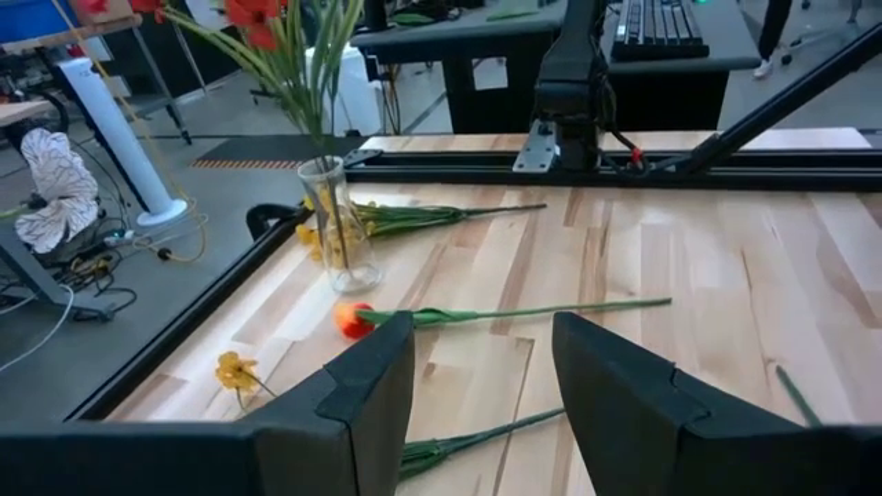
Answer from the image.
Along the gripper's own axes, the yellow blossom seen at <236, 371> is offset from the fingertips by 188 millimeters left, 169 millimeters down and 223 millimeters forward.
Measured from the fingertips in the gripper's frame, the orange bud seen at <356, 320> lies 94 millimeters left, 147 millimeters down and 273 millimeters forward.
